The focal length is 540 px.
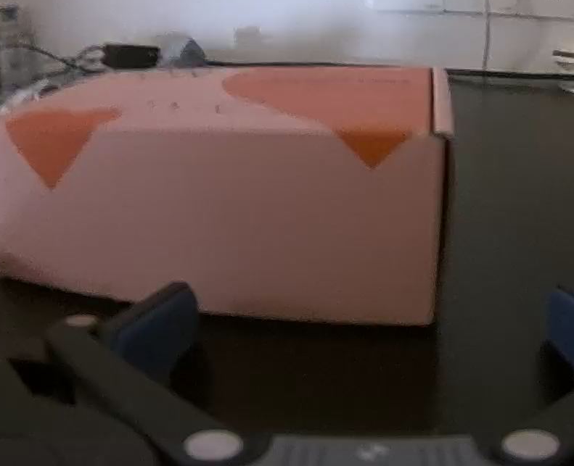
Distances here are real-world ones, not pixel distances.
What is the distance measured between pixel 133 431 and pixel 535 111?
40.9 centimetres

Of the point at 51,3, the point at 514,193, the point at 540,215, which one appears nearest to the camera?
the point at 540,215

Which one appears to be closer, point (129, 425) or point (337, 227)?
point (129, 425)

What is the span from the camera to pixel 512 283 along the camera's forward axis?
17.2 centimetres

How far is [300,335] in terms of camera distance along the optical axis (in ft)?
0.515

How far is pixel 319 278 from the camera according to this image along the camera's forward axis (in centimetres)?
15.3

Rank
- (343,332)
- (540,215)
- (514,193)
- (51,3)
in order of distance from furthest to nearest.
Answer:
(51,3), (514,193), (540,215), (343,332)

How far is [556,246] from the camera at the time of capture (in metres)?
0.190

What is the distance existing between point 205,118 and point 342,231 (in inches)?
1.95

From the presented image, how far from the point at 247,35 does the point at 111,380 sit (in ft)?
2.060

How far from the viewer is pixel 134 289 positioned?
0.558 ft

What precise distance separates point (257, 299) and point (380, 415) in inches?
2.11

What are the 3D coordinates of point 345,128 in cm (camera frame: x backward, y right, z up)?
(-13.3, 1.4, 2.6)

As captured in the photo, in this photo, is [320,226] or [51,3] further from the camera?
[51,3]

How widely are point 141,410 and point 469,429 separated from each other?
8.0 cm

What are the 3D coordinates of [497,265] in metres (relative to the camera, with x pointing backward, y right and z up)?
(-0.183, 0.075, -0.013)

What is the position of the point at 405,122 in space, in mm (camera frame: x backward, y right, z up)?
(-134, 30, 28)

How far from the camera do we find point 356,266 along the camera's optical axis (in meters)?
0.149

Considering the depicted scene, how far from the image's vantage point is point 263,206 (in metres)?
0.148

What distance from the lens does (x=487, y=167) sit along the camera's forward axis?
0.898 feet

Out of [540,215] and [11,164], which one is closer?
[11,164]

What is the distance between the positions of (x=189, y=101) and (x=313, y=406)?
9.3 centimetres

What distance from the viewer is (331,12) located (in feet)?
1.963
